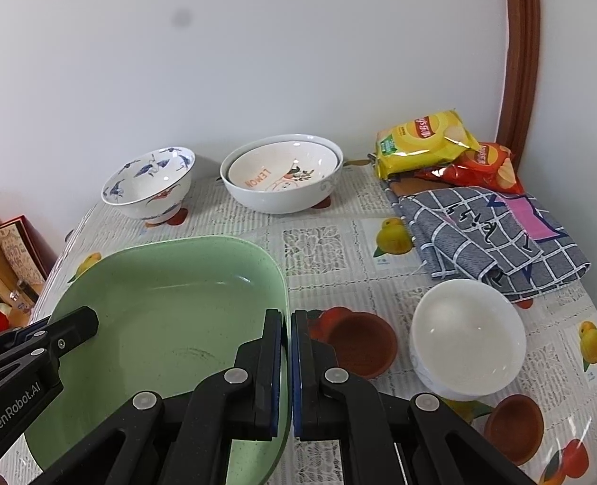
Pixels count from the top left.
**Question:** please estimate depth for the point at (111, 36)
Round it.
**Answer:** I'd estimate 35 cm.

**Question:** Find the distance between the point at (479, 164) and the camera. Round it.
**Answer:** It's about 42 cm away.

**Question:** Estimate how far the white bowl at (467, 338) lies from the point at (188, 99) in the physical scene. Round it.
**Answer:** Straight line: 57 cm.

**Question:** The white bowl at (467, 338) is how far from the camera? Round it.
**Answer:** That's 26 cm.

**Question:** what is distance of the point at (241, 316) to the camera
Round it.
**Answer:** Close to 15 cm.

**Question:** Which has the larger distance to the camera, the point at (188, 99) or the point at (528, 335)?
**Answer:** The point at (188, 99).

